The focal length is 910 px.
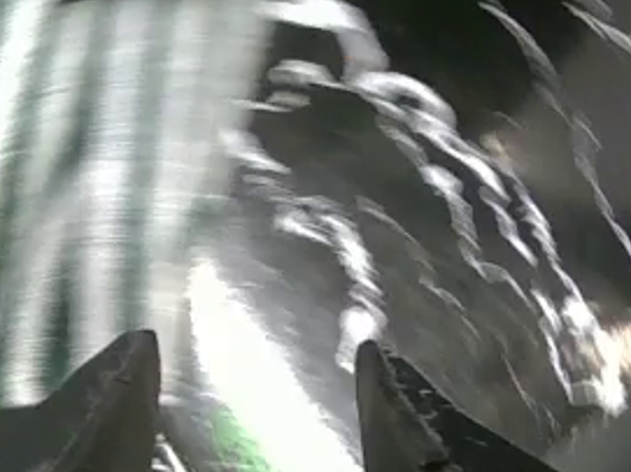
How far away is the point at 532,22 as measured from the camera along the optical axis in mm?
322

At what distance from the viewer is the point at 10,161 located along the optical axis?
276mm

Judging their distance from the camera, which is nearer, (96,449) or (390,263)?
(96,449)

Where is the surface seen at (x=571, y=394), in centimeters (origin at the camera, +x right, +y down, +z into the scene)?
(8.9, 5.5, 32.1)

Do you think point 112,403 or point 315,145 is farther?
point 315,145

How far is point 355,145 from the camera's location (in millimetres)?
304

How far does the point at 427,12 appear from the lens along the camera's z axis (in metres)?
0.312

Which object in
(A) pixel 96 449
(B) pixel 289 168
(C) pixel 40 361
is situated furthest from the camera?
(B) pixel 289 168

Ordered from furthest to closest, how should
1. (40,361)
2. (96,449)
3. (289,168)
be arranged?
(289,168) → (40,361) → (96,449)

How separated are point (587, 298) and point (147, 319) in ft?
0.505

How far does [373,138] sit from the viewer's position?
306 mm

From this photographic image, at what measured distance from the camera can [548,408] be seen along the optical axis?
0.319 meters

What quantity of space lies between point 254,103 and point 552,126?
0.106 m

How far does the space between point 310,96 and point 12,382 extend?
0.433ft

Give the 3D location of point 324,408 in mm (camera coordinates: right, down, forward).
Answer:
(3, 57, 299)

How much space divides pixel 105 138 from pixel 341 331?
0.099 meters

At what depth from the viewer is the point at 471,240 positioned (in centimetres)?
31.4

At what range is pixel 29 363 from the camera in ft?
0.904

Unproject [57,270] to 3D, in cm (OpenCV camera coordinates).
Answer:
(-8.0, 1.1, 27.8)

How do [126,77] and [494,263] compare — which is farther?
[494,263]

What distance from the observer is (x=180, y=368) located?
0.943 ft

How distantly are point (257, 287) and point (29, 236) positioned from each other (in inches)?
2.90
